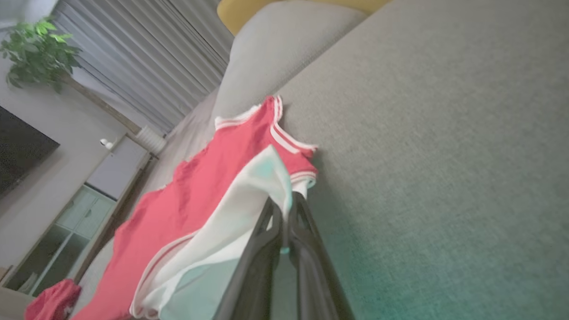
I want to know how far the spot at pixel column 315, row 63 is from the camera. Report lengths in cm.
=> 39.0 centimeters
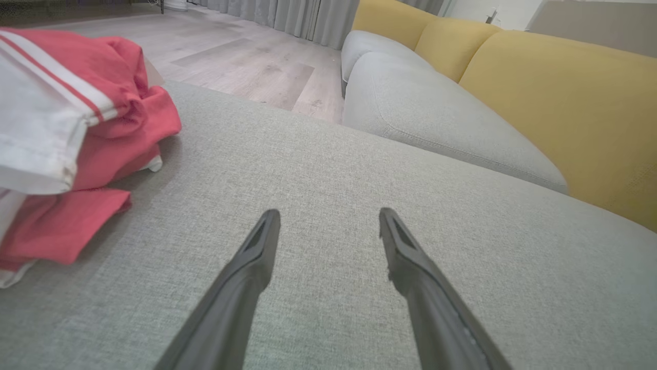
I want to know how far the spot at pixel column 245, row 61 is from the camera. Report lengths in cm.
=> 173.4 centimeters
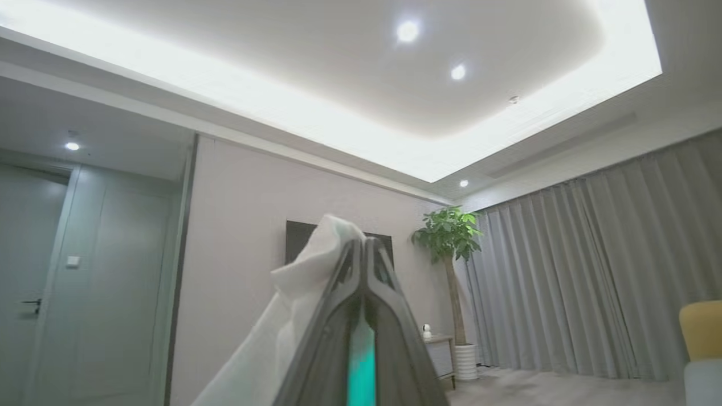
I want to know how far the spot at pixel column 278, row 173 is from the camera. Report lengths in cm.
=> 261.5 centimeters
